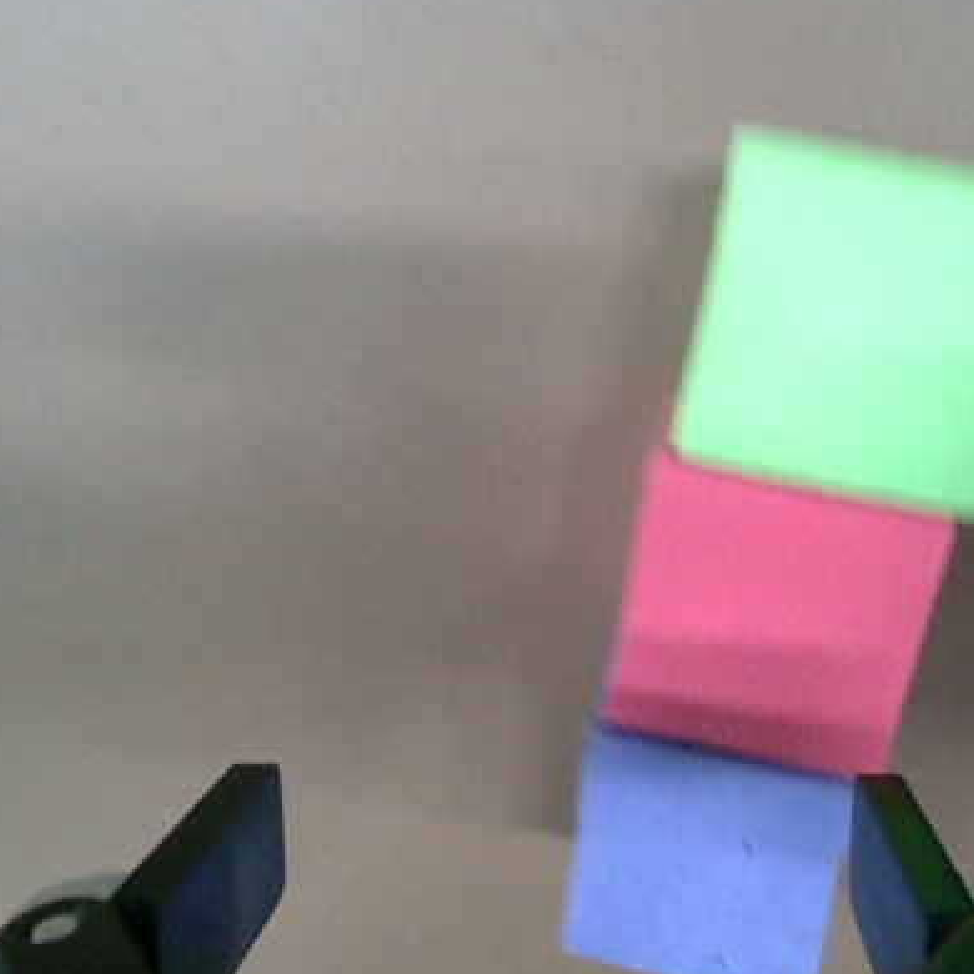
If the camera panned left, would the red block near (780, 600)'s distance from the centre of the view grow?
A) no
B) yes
B) yes
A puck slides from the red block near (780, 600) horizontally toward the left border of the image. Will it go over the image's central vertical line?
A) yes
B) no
A) yes
